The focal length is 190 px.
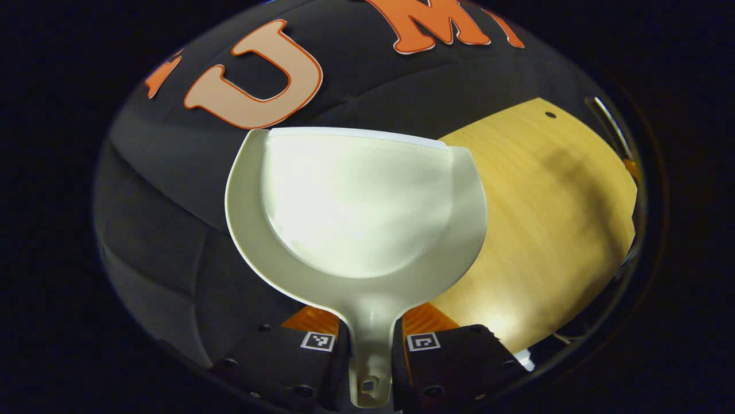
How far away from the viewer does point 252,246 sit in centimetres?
9.8

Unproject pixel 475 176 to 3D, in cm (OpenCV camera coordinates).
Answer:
(8.6, -3.1, 12.5)

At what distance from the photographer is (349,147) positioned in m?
0.137

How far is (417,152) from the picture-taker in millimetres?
144

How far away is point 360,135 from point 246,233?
0.118 metres

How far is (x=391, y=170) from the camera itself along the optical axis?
0.142 m

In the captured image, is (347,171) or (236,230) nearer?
(236,230)

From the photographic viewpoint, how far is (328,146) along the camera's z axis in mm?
135

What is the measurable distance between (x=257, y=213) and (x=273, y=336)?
0.321 ft

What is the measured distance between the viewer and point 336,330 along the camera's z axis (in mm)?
73

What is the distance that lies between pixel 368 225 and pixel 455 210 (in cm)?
7.3

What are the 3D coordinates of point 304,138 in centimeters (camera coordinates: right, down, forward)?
(-5.1, -6.6, 13.3)

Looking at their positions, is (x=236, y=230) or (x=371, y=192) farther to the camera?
(x=371, y=192)

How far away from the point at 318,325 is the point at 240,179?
11.6 cm

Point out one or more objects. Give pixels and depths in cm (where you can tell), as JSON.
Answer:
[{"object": "desktop", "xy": [545, 213]}, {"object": "dustpan", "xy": [355, 213], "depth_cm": 13.7}]

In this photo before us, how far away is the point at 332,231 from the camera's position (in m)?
0.133

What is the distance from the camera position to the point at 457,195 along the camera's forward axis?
141mm
